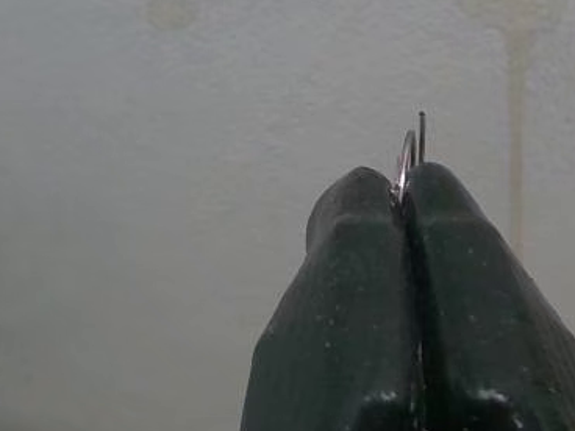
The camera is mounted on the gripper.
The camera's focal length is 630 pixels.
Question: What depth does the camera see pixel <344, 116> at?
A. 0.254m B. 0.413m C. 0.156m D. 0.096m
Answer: B

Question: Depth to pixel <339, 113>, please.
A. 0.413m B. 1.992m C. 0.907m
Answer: A

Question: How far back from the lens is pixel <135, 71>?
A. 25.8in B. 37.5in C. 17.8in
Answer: C

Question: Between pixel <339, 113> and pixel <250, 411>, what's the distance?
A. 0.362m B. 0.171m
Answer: A

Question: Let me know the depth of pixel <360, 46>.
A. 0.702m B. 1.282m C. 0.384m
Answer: C

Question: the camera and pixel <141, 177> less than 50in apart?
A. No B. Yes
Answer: B

